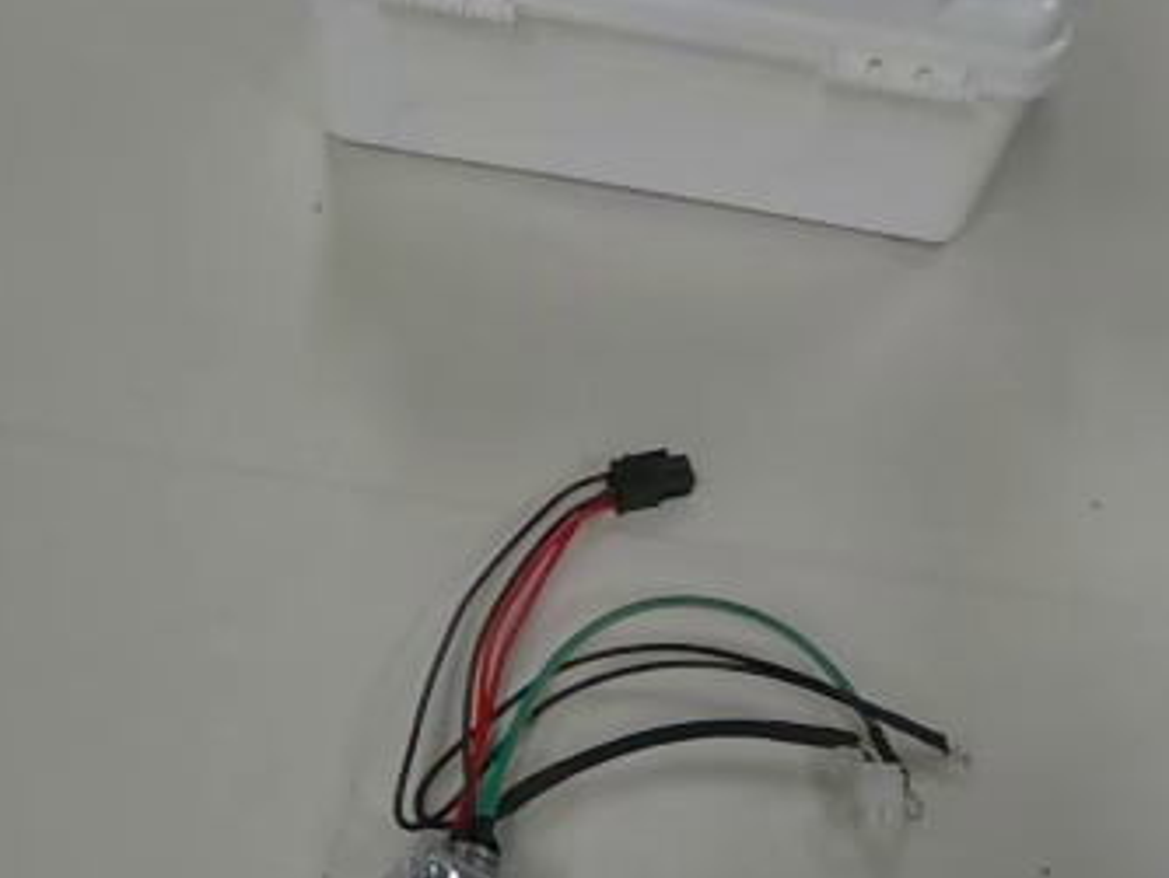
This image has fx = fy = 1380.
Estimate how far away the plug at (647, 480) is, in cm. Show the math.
True span ~ 2.8 cm
Edge pixels: (606, 489), (696, 471)
Span in pixels = sqrt((696 - 606)**2 + (489 - 471)**2) = 92 px
Distance = focal length * true span / span in pixels = 1380 * 2.8 / 92 = 42.0 cm
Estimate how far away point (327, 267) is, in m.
0.464
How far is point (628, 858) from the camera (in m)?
0.369
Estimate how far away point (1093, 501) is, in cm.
45.9
